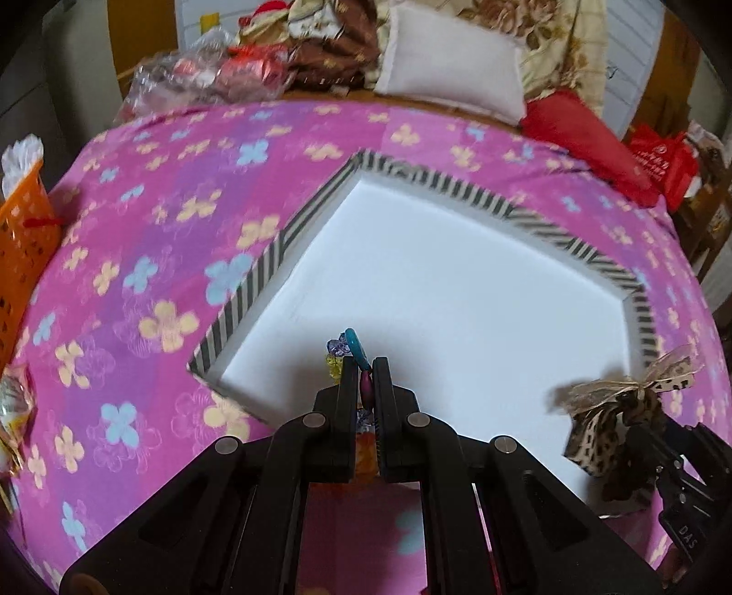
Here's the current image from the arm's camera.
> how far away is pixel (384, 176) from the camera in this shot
24.4 centimetres
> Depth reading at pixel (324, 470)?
6.2 centimetres
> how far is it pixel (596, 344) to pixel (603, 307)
5.1 centimetres
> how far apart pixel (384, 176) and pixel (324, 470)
24.2 centimetres
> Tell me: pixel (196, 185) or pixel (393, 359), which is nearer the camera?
pixel (393, 359)
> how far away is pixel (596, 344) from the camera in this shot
18.5 centimetres
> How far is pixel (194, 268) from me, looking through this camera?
19.7 centimetres
